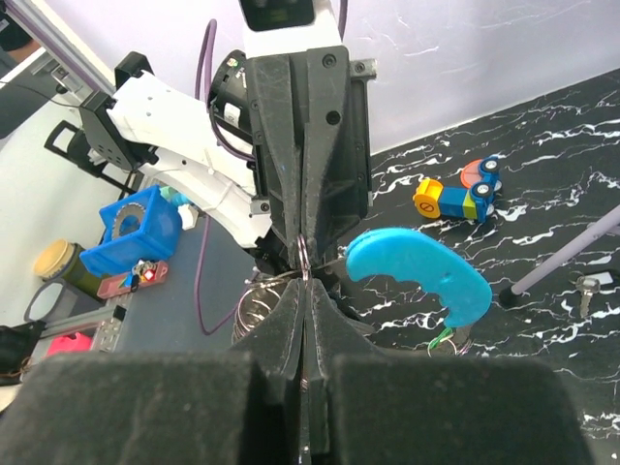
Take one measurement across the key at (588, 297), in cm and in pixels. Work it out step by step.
True span ≈ 5.0 cm
Opposite edges: (588, 276), (588, 315)
Apparent span = 315 - 276 = 39 px
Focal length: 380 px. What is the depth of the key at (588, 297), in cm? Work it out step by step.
Distance = focal length · true span / apparent span = 380 · 5.0 / 39 = 48.7 cm
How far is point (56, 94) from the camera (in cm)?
89.5
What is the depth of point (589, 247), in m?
0.498
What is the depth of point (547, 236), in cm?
53.2
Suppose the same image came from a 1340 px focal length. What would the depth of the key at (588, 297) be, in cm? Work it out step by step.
Distance = focal length · true span / apparent span = 1340 · 5.0 / 39 = 171.8 cm
